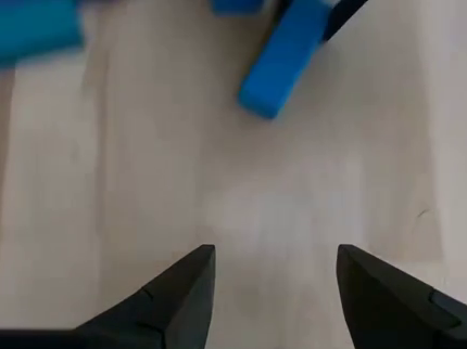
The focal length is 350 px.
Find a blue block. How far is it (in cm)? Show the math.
Location: (295, 41)
Edges: (268, 44), (304, 66)
Apparent size = sqrt((304 - 268)^2 + (66 - 44)^2) = 42 px
True size ≈ 2.3 cm
Depth = focal length * true size / apparent size = 350 * 2.3 / 42 = 19.2 cm
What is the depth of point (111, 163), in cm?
18.4
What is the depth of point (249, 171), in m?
0.194
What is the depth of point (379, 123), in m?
0.210
